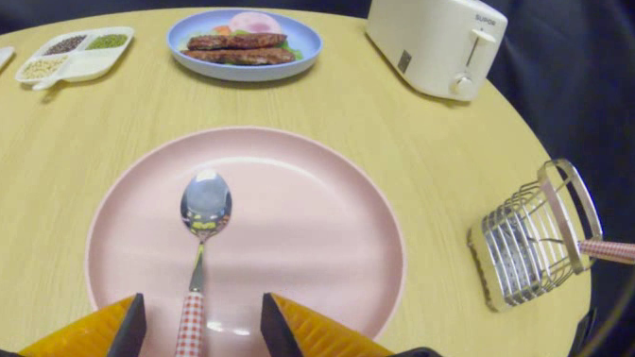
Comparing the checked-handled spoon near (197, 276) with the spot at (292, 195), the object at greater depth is the spot at (292, 195).
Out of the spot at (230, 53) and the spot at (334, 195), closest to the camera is the spot at (334, 195).
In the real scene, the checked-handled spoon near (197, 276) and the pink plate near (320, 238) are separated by 0.09 meters, point to point.
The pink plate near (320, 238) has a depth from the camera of 0.21 meters.
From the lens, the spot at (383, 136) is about 0.31 meters away.
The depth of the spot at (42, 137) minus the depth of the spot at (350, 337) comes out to 0.09 meters.
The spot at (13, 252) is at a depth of 0.13 meters.
